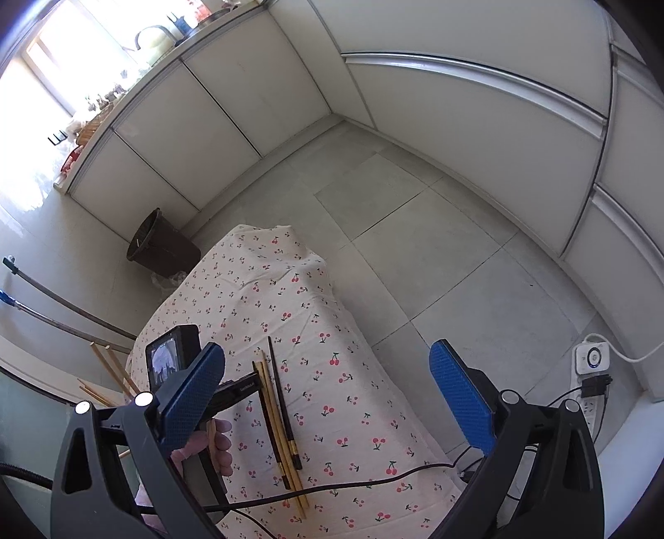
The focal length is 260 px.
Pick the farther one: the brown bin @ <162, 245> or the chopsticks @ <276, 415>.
the brown bin
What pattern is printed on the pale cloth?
Small red cherries and dark bows
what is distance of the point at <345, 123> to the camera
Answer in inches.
approx. 43.9 inches
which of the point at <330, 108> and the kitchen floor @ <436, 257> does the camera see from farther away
the point at <330, 108>
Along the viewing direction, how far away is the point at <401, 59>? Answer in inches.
approx. 15.8 inches
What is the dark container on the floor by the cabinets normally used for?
It's normally used for holding rubbish.
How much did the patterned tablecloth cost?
Can't tell from the photo
